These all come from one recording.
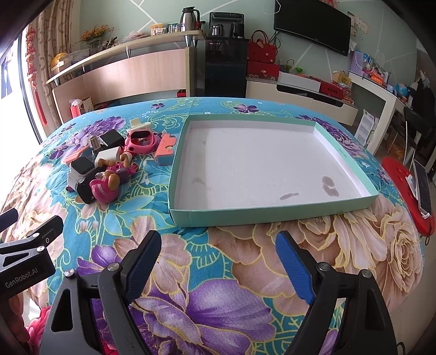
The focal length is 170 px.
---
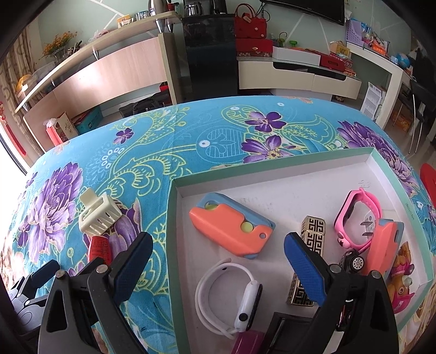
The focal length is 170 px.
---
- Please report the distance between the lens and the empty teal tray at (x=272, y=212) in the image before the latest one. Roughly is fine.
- Maybe 16 centimeters.
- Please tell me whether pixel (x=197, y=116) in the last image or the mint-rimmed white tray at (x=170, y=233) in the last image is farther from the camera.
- Pixel (x=197, y=116) in the last image sits farther back.
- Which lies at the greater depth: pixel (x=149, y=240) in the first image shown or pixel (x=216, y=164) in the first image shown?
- Pixel (x=216, y=164) in the first image shown.
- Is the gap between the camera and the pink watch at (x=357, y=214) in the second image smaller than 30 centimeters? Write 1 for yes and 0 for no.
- 1
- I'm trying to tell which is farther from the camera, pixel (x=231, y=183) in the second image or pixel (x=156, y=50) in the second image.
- That would be pixel (x=156, y=50) in the second image.
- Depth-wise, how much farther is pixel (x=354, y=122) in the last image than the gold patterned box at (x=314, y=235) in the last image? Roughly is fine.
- by 12 centimeters
